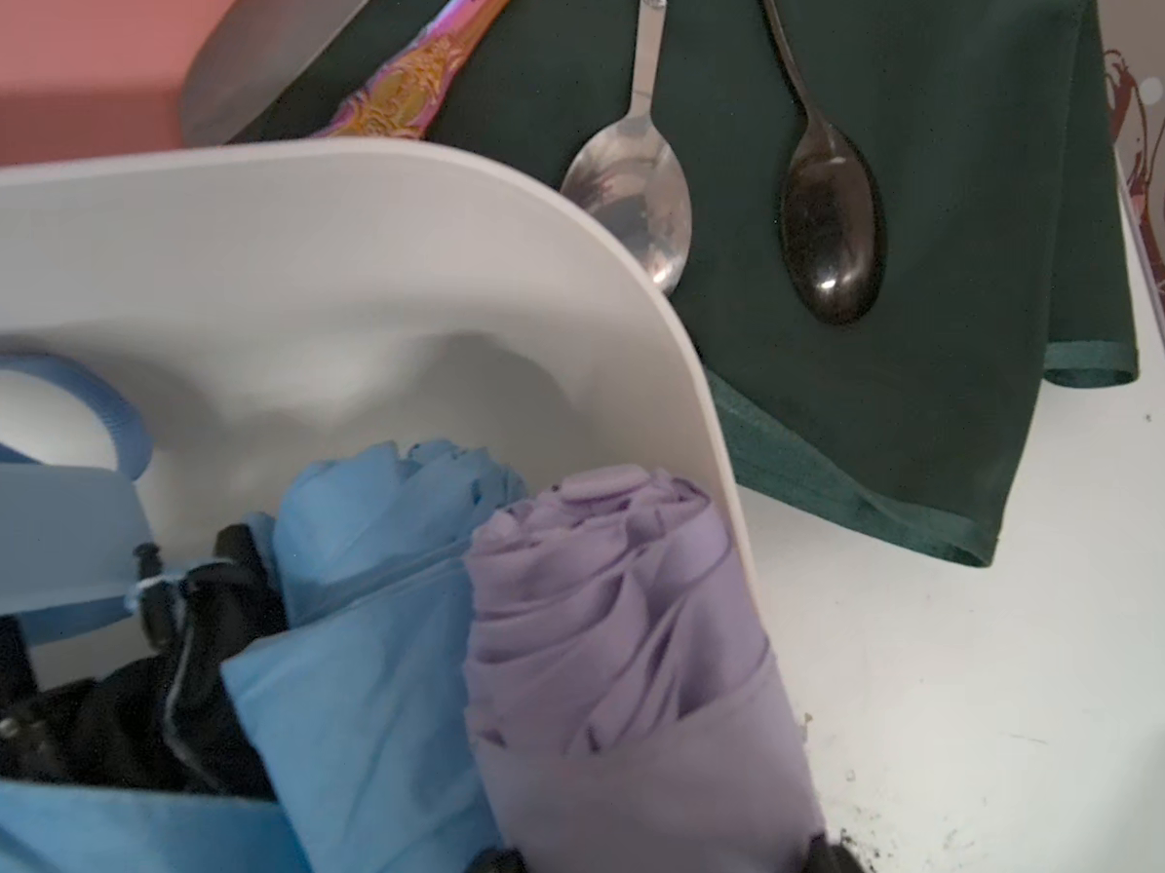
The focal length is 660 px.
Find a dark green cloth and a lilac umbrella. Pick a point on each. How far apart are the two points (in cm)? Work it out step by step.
Dark green cloth: pixel (942, 27), depth ≈ 21.7 cm
Lilac umbrella: pixel (637, 745), depth ≈ 8.5 cm
Difference in the image plane ≈ 20.1 cm
Depth difference = 21.7 - 8.5 = 13.2 cm
Distance = √(difference in the image plane² + depth difference²) = √(20.1² + 13.2²) = 24.0 cm
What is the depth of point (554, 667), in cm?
8.8
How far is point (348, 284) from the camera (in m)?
0.128
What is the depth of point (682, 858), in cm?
8.3
